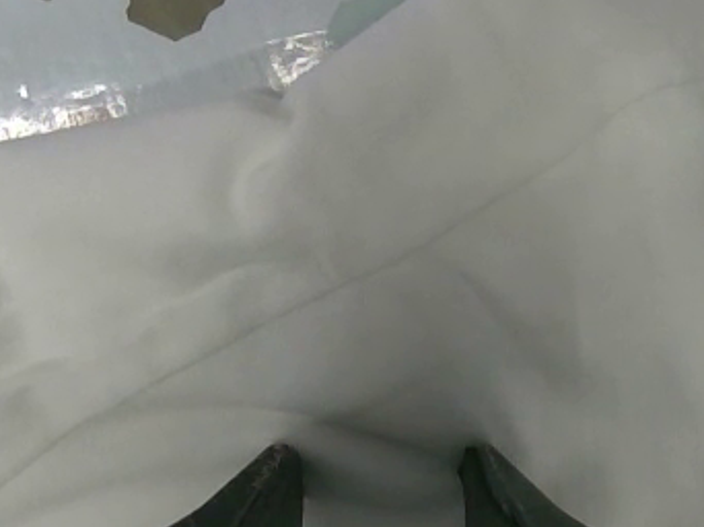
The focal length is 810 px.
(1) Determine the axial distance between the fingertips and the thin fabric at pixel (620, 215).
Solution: 0.022 metres
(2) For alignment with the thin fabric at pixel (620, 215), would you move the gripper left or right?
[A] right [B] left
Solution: [A] right
